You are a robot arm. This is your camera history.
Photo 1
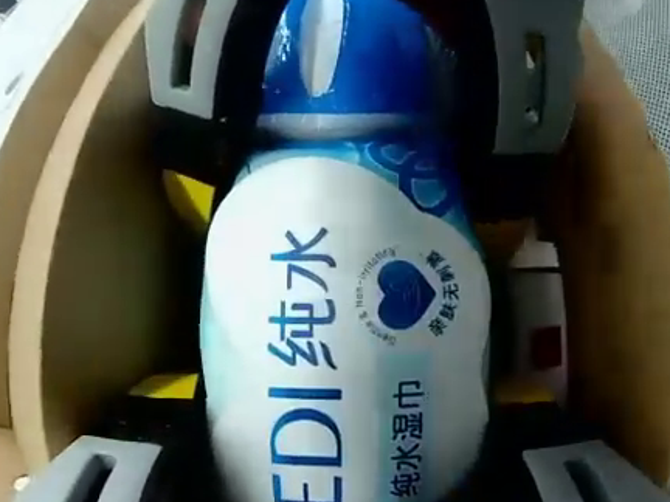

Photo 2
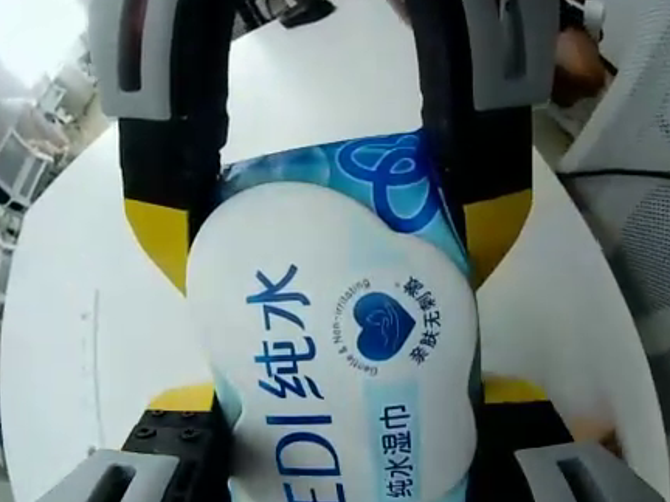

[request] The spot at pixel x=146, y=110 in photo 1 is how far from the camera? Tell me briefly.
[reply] 85mm, roughly.
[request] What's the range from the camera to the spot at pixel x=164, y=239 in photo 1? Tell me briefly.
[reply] Maybe 106mm.
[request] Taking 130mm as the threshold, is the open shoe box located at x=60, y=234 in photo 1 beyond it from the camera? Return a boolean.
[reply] False
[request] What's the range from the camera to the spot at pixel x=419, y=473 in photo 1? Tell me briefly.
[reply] About 66mm from the camera.
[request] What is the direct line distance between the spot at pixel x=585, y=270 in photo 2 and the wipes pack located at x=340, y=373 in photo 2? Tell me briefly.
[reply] 231mm or so.
